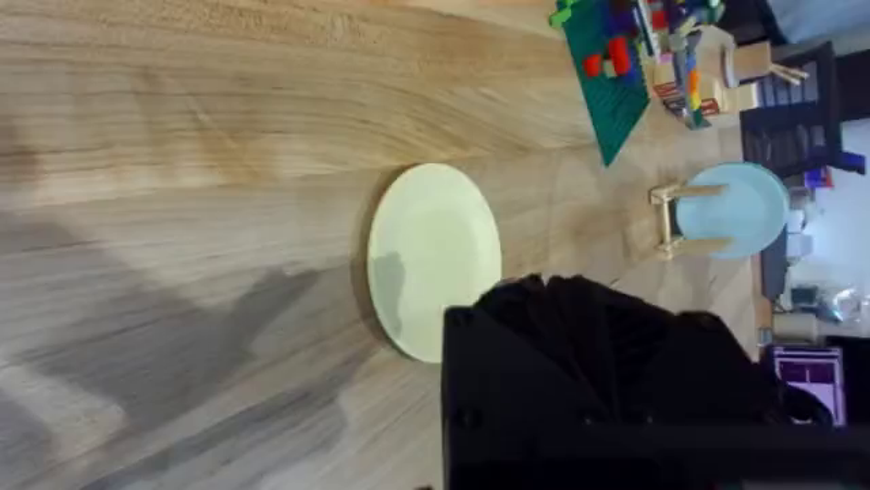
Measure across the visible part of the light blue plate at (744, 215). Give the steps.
True span ~ 11.3 cm
Opposite edges: (732, 164), (732, 257)
Apparent span = 257 - 164 = 93 px
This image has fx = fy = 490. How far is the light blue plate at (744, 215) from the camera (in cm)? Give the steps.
Distance from the camera = focal length * true span / apparent span = 490 * 11.3 / 93 = 59.5 cm
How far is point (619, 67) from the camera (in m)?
0.475
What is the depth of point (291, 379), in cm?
22.1
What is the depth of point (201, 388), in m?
0.191
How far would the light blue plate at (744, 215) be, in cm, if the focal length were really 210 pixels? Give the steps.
Distance from the camera = focal length * true span / apparent span = 210 * 11.3 / 93 = 25.5 cm
